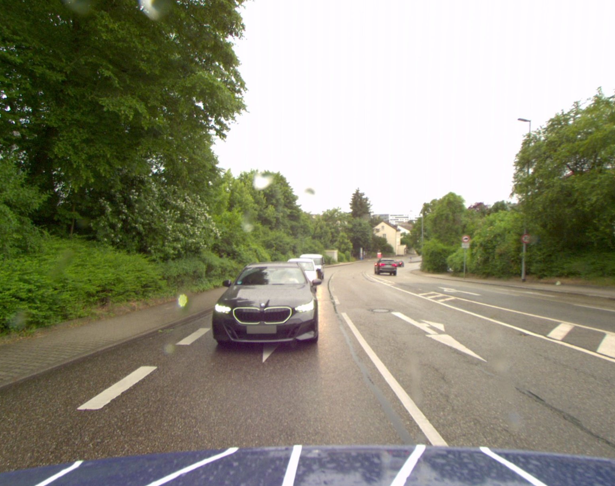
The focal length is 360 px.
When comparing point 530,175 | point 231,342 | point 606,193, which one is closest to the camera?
point 231,342

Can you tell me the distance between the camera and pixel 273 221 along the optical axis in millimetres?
46893

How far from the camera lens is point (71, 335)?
7452 mm

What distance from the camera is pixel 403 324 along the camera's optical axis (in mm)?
9148

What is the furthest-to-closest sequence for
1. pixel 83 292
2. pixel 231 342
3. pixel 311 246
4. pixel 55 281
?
pixel 311 246, pixel 83 292, pixel 55 281, pixel 231 342

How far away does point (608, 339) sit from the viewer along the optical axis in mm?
7443

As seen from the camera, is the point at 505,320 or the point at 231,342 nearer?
the point at 231,342

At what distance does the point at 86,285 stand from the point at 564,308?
14265mm

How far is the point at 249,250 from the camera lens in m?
26.2

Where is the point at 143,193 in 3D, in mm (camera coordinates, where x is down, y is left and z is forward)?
(-1695, 5750, 12679)

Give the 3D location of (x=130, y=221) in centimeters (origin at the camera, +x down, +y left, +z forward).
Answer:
(-68, 596, 1207)

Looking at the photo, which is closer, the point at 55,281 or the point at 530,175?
the point at 55,281

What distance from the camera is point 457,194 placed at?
161 feet

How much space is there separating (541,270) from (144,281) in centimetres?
2230

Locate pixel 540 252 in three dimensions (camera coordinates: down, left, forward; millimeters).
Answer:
(636, -14215, 22671)

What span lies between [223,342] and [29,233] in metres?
5.81

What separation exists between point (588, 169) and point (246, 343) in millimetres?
20141

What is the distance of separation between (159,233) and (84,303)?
4.60 meters

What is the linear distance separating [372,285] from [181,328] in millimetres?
15503

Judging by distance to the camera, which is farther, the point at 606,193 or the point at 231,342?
the point at 606,193

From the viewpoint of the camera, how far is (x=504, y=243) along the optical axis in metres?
26.8

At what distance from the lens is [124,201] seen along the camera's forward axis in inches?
487

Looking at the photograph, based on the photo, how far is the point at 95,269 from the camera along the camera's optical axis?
9.20 metres
